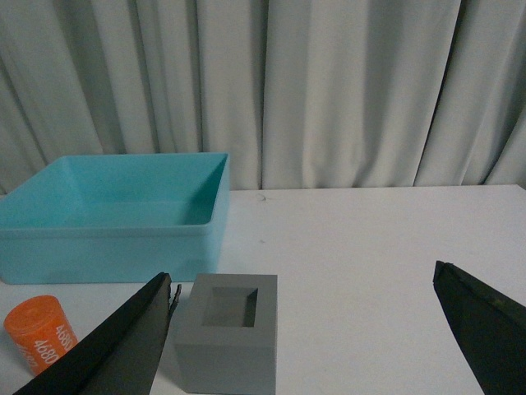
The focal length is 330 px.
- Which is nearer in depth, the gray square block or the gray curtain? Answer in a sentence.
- Weighing the gray square block against the gray curtain for camera distance, the nearer is the gray square block.
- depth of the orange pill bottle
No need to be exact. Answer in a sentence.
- Seen from the camera, the orange pill bottle lies at a depth of 31 cm.
